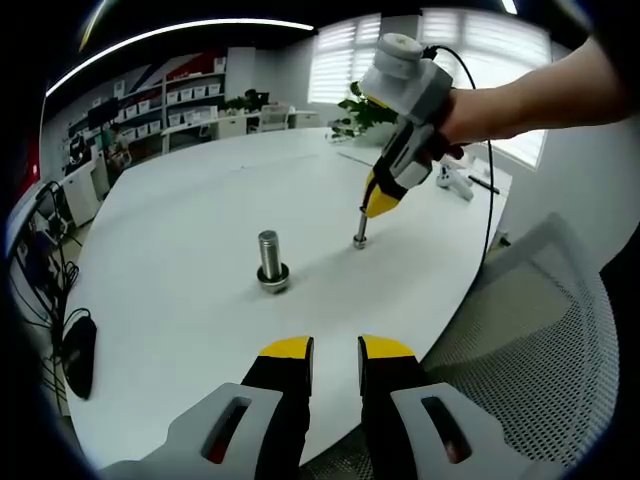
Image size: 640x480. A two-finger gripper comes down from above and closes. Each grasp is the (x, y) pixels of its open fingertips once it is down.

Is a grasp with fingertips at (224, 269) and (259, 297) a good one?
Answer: No

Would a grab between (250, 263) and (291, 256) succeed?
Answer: Yes

